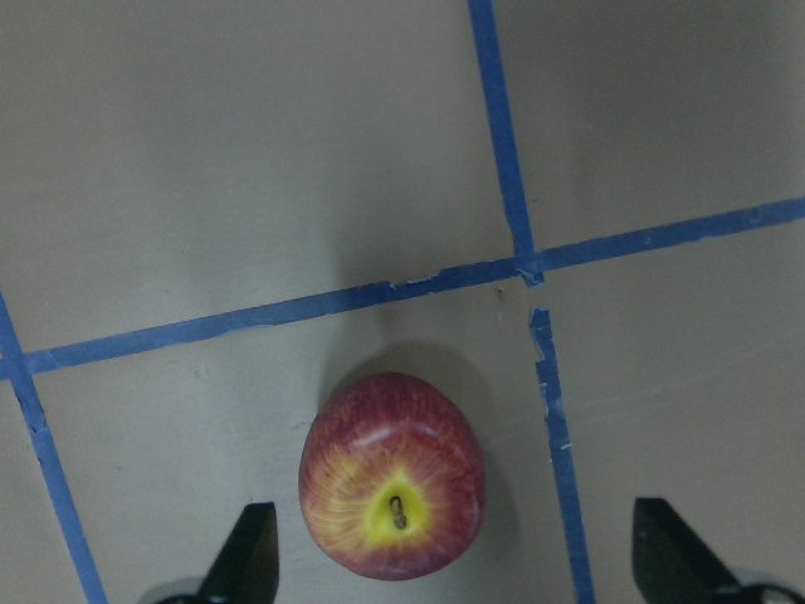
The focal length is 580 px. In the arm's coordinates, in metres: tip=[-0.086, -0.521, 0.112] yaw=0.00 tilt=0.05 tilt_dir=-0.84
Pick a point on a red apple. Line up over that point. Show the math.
Red apple: pixel (393, 496)
Going straight down, the gripper lands at: (436, 442)
Error right in the image ≈ -0.016 m
Error up in the image ≈ -0.020 m
Image right, in the arm's axes = (cos(yaw), sin(yaw)) = (cos(0.00), sin(0.00)) = (1.000, 0.000)
Image up, in the arm's axes = (-sin(yaw), cos(yaw)) = (0.000, 1.000)
Move = error right × image right + error up × image up = -0.016 × (1.000, 0.000) + (-0.020) × (0.000, 1.000) = (-0.016, -0.020) m
Target = tip + move = (-0.086, -0.521) + (-0.016, -0.020) = (-0.102, -0.541) m
Length of the move = √((-0.016)² + (-0.020)²) = 0.026 m
Lined up before moving (within 0.02 m)? 0.026 ≥ 0.02, so no
